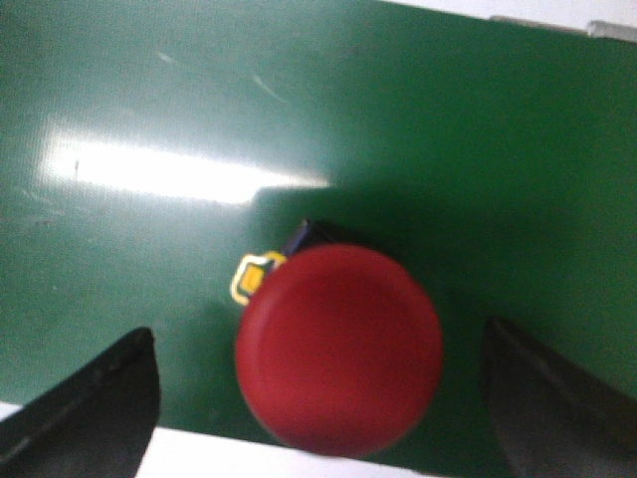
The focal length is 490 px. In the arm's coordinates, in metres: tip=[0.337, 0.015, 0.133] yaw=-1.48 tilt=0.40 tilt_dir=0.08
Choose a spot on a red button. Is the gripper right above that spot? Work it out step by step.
Red button: pixel (339, 341)
Where the gripper would land: (327, 362)
Error right in the image ~ 0.003 m
Error up in the image ~ 0.008 m
Image right, in the arm's axes = (cos(yaw), sin(yaw)) = (cos(-1.48), sin(-1.48)) = (0.091, -0.996)
Image up, in the arm's axes = (-sin(yaw), cos(yaw)) = (0.996, 0.091)
Move = error right * image right + error up * image up = 0.003 * (0.091, -0.996) + 0.008 * (0.996, 0.091) = (0.008, -0.002) m
Goal = tip + move = (0.337, 0.015) + (0.008, -0.002) = (0.345, 0.013) m
Length of the move = sqrt(0.008**2 + (-0.002)**2) = 0.008 m
Lined up (within 0.02 m)? 0.008 < 0.02, so yes
